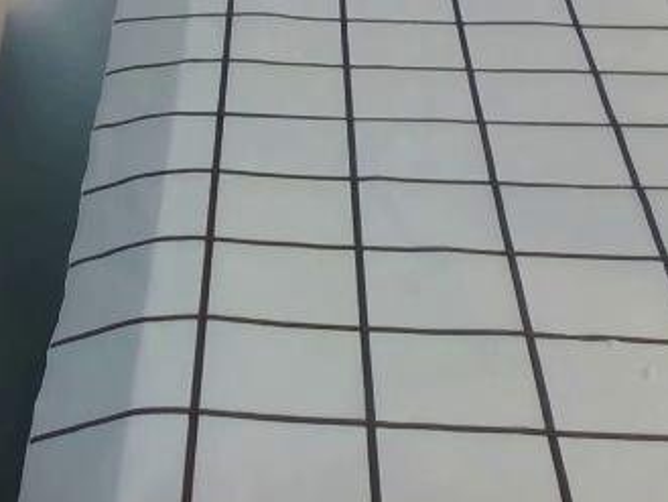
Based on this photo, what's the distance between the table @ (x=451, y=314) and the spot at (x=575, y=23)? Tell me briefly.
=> Taking depth into account, the table @ (x=451, y=314) and the spot at (x=575, y=23) are 223mm apart.
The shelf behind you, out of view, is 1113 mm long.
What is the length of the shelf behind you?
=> 1113 mm
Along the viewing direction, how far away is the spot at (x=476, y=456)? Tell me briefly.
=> The spot at (x=476, y=456) sits 375mm from the camera.
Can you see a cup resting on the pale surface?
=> No, there is no cup on the pale surface.
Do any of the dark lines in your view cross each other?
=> Yes, they do
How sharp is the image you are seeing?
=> Somewhat soft and grainy
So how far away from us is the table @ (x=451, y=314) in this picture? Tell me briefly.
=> The table @ (x=451, y=314) sits 424mm from the camera.
